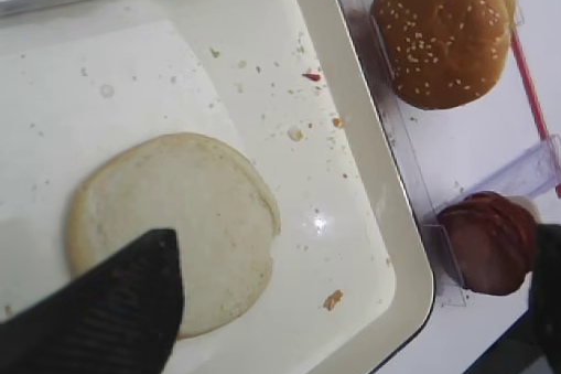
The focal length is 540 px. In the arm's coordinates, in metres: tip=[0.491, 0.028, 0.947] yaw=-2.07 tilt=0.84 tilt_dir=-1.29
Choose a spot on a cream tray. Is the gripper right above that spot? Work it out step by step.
Cream tray: at (330, 175)
Spot straight below the gripper: (133, 253)
Error right in the picture ≈ 0.104 m
Error up in the picture ≈ 0.041 m
Picture right, in the arm's axes = (cos(yaw), sin(yaw)) = (cos(-2.07), sin(-2.07)) = (-0.479, -0.878)
Picture up, in the arm's axes = (-sin(yaw), cos(yaw)) = (0.878, -0.479)
Move = error right * picture right + error up * picture up = 0.104 * (-0.479, -0.878) + 0.041 * (0.878, -0.479) = (-0.014, -0.111) m
Target = tip + move = (0.491, 0.028) + (-0.014, -0.111) = (0.477, -0.083) m
Length of the move = sqrt((-0.014)^2 + (-0.111)^2) = 0.112 m
Lined up (within 0.02 m)? 0.112 >= 0.02, so no
